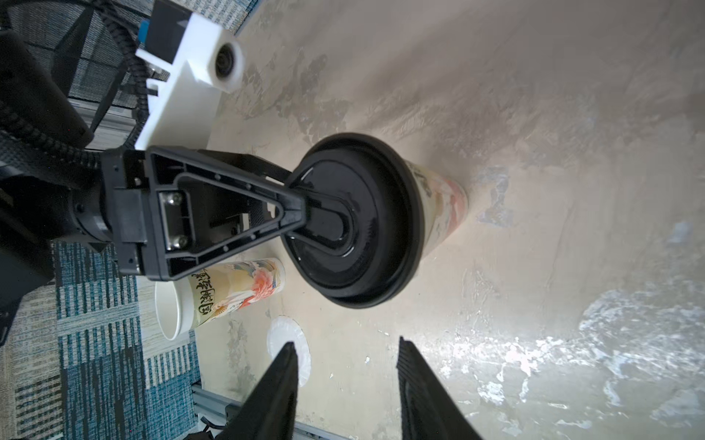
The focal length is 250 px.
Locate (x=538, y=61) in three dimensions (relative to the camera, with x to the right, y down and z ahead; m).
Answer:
(0.168, -0.129, 0.219)

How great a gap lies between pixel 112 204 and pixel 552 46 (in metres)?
0.346

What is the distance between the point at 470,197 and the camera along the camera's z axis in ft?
0.840

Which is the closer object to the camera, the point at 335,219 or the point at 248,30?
the point at 335,219

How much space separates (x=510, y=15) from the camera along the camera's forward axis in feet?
0.754

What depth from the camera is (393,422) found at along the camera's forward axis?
1.046 ft

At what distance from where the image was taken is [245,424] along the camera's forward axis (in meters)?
0.060

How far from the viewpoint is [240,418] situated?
2.41 inches

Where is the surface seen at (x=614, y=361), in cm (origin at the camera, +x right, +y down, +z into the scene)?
(21.0, 10.6, 19.6)

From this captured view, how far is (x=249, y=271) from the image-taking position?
0.392 meters

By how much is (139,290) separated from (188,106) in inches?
29.57

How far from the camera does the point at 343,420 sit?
37.0cm

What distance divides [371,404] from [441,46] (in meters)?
0.424

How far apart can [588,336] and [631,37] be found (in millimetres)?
220

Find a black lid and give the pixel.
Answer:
(381, 252)

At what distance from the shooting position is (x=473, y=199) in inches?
10.00

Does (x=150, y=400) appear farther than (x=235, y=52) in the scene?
Yes

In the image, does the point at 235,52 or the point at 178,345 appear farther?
the point at 178,345
